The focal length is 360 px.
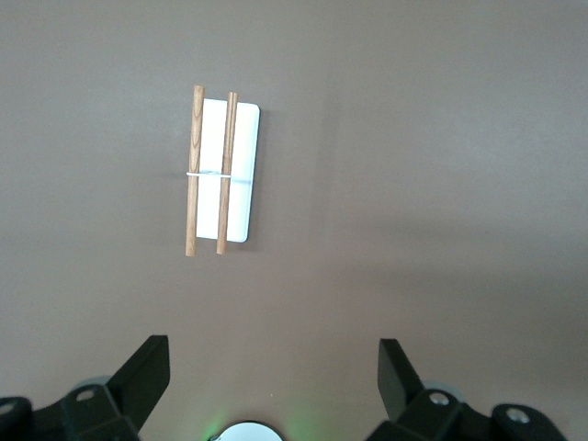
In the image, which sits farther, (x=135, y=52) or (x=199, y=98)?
(x=135, y=52)

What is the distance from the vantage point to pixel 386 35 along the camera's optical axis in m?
0.59

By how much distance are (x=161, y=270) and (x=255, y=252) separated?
182 mm

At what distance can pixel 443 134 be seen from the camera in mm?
612

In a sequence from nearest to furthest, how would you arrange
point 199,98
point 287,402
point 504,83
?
point 199,98
point 504,83
point 287,402

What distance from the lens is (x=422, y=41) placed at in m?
0.59

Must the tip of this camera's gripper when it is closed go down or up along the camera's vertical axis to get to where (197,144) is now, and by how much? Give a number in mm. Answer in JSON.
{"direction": "up", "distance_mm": 177}

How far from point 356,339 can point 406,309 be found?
0.11 m

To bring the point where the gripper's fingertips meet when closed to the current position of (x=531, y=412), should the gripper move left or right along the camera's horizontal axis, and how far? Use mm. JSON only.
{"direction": "right", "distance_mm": 75}

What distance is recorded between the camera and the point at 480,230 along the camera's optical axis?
0.64 m

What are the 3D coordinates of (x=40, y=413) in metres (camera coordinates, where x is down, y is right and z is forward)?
(0.056, -0.076, 0.104)

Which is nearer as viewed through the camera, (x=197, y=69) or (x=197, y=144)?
(x=197, y=144)

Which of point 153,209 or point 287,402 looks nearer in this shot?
point 153,209

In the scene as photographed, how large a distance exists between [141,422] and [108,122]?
2.041 feet

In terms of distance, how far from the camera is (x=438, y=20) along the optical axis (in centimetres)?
58.3

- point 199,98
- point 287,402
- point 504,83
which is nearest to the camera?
point 199,98

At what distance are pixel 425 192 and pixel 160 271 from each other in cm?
50.6

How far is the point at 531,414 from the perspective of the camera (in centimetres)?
9.7

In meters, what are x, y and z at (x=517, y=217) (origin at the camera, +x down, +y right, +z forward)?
(-0.013, 0.394, 0.631)

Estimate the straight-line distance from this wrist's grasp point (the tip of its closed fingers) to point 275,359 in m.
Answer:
0.56

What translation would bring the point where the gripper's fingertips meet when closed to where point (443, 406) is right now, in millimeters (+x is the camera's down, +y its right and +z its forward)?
(-10, 53, -62)

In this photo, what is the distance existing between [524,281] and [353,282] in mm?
314

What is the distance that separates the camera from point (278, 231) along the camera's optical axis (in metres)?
0.65

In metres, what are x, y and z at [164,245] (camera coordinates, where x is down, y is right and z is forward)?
(0.039, -0.244, 0.656)

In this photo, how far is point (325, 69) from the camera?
0.60 metres

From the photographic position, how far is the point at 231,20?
0.59 m

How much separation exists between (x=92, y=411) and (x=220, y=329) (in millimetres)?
607
